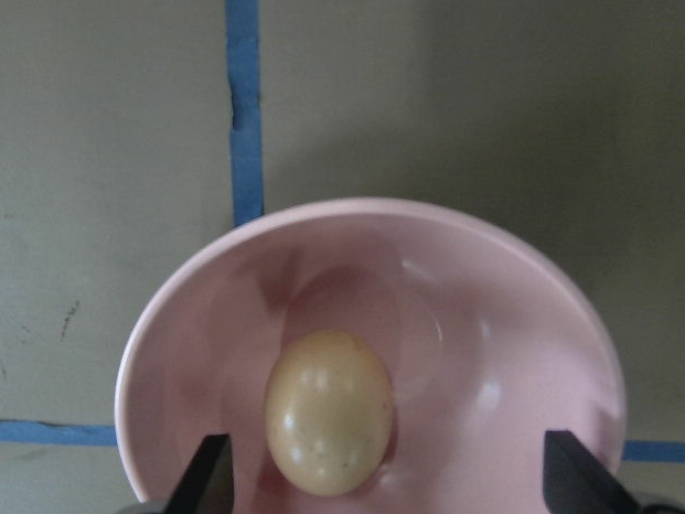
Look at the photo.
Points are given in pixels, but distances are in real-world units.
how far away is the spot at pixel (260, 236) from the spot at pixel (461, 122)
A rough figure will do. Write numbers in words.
three inches
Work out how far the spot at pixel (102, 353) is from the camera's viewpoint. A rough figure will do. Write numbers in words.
eight inches
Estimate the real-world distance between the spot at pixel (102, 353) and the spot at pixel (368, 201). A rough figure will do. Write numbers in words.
five inches
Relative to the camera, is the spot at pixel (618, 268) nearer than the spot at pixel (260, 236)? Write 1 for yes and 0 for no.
0
